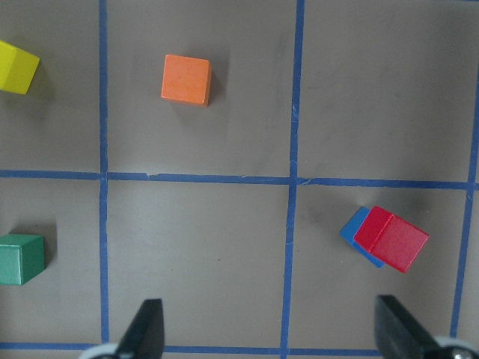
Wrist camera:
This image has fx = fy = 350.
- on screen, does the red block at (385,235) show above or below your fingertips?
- above
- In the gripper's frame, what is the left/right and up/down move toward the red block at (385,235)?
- 137 mm right, 23 mm down
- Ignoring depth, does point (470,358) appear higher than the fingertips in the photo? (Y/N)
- N
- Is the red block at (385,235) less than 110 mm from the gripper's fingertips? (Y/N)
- N
